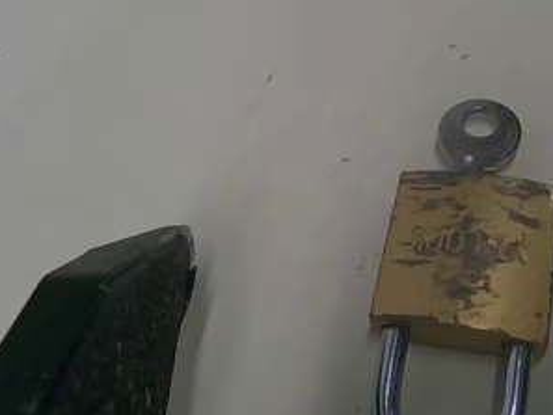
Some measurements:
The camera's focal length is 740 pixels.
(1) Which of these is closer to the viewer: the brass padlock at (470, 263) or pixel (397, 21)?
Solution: The brass padlock at (470, 263) sits closer.
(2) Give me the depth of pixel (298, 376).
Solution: Somewhere near 4.0 in.
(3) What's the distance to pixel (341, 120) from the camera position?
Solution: It's about 4.7 in away.
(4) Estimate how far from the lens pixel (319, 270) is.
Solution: It's about 4.3 in away.
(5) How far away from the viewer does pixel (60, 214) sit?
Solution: It's about 4.9 in away.
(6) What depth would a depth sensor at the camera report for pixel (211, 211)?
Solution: About 4.6 in from the camera.
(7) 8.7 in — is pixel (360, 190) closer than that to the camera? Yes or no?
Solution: yes
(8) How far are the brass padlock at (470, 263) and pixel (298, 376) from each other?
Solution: I get 1.1 in.
